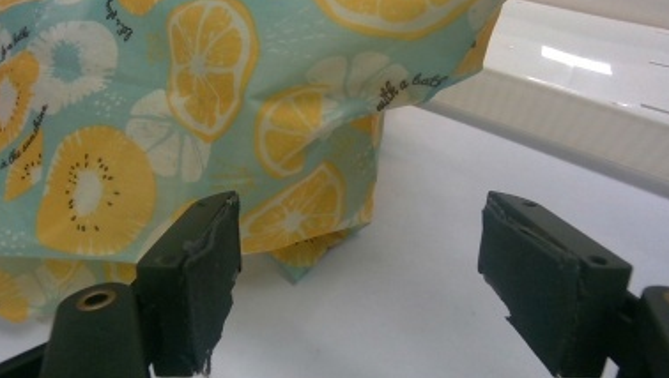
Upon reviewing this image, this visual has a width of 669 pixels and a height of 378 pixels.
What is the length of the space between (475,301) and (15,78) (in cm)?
23.0

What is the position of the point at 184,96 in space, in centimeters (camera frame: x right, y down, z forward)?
(-5.7, -3.5, 14.6)

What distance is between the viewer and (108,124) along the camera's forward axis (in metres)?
0.150

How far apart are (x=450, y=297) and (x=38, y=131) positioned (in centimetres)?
19.8

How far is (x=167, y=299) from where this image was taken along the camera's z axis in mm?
66

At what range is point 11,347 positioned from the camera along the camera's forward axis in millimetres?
172

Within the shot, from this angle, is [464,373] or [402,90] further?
[464,373]

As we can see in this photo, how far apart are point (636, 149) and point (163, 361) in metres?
0.264

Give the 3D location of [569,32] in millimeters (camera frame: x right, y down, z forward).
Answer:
(203, -136, 337)

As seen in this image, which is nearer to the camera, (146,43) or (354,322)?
(146,43)

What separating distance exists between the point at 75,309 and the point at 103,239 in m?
0.096

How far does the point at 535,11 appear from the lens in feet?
1.188

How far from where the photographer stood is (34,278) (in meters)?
0.165

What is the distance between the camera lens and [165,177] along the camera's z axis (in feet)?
0.467

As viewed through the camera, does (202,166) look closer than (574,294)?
No

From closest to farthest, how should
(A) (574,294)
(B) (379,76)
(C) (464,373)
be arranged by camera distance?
(A) (574,294) → (B) (379,76) → (C) (464,373)

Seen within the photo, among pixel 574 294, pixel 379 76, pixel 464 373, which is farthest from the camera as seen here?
pixel 464 373

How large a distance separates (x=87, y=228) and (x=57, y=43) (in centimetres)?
7.8

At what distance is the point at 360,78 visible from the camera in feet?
0.438

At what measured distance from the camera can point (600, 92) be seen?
0.924ft

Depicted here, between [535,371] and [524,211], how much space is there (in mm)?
117

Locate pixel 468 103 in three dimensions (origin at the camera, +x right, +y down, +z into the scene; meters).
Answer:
(0.091, -0.058, 0.263)

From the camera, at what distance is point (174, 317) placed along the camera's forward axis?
0.067 metres
